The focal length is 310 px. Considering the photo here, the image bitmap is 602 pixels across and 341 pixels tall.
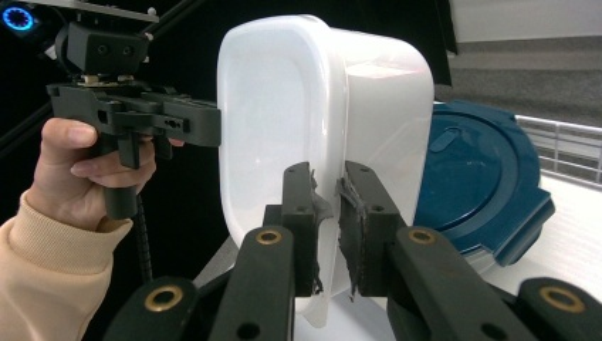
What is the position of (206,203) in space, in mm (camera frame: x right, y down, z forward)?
(-370, 133, 1216)

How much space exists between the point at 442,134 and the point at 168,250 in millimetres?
1162

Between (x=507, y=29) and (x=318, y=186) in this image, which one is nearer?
(x=318, y=186)

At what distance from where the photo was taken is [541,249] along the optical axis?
0.22 meters

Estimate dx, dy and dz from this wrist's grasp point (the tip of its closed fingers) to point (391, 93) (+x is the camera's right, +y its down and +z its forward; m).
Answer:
(0.027, -0.037, 0.010)

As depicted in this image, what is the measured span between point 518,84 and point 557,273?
1.53 meters

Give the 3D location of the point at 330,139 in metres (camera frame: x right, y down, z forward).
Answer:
(0.010, -0.010, 0.099)

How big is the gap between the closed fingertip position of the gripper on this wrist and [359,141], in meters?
0.02

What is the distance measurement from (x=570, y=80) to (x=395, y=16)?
77.7cm

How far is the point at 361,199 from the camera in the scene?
80 millimetres

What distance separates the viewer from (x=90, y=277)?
0.28 metres

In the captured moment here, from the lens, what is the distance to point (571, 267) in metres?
0.20

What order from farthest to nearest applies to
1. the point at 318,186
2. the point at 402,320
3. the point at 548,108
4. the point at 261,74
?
1. the point at 548,108
2. the point at 261,74
3. the point at 318,186
4. the point at 402,320

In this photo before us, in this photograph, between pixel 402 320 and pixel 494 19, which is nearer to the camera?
pixel 402 320

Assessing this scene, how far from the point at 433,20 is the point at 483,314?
4.940 feet

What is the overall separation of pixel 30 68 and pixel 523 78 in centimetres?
185.4

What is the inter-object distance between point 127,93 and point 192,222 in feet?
3.43

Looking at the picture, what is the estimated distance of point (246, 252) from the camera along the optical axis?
6.3 centimetres

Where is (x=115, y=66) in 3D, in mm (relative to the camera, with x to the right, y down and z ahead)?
(-137, -77, 227)

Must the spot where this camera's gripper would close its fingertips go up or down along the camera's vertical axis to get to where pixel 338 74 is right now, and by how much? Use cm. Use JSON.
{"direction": "up", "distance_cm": 3.6}

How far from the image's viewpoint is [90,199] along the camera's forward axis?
266mm

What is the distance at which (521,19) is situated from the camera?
1.49m

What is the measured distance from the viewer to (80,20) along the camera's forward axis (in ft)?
0.67

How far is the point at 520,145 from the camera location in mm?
202

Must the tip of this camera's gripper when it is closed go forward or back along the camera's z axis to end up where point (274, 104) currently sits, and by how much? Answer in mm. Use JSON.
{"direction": "forward", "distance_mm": 27}

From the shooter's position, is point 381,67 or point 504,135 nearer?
point 381,67

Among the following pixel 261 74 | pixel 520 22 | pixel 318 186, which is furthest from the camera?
pixel 520 22
